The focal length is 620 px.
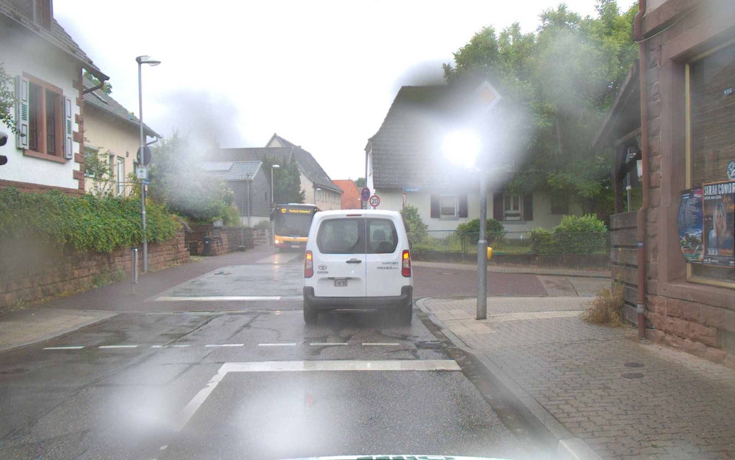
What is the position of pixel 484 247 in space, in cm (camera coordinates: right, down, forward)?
(530, 96, 2954)

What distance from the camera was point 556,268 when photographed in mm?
22672

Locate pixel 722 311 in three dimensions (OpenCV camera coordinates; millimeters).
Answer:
(3437, 795, 6090)

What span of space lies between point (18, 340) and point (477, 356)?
21.5 ft

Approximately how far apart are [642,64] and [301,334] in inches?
232

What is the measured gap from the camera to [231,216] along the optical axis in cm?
3784

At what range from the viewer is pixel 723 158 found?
6619 mm

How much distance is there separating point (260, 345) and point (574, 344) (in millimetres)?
4084

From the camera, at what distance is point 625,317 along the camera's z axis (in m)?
8.97

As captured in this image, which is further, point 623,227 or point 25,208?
point 25,208

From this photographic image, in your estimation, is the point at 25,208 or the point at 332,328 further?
the point at 25,208

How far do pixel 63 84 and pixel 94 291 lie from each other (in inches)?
292

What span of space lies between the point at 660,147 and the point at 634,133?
1289 millimetres

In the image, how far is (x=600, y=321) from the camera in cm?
913

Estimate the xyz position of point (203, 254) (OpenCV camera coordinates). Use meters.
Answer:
(-8.51, 1.33, 30.88)

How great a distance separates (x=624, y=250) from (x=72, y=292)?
1154 centimetres

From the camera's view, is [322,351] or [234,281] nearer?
[322,351]

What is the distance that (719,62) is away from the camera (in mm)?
6593

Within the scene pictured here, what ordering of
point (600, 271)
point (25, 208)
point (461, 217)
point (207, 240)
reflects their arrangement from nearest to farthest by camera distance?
point (25, 208), point (600, 271), point (207, 240), point (461, 217)

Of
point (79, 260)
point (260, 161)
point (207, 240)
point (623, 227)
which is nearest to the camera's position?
point (623, 227)

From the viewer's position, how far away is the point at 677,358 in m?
6.35

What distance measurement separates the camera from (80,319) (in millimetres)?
10838

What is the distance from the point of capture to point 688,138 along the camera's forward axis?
6997 millimetres
